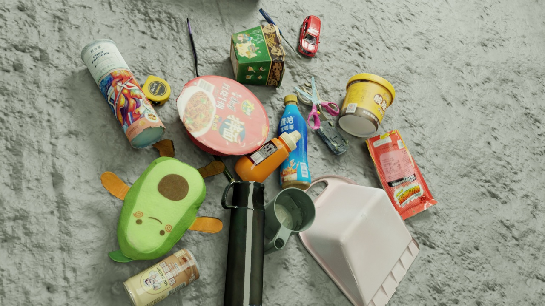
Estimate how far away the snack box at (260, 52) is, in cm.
88.4
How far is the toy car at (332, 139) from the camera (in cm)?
91.1
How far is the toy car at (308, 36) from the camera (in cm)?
100.7
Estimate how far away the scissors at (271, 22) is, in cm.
94.8
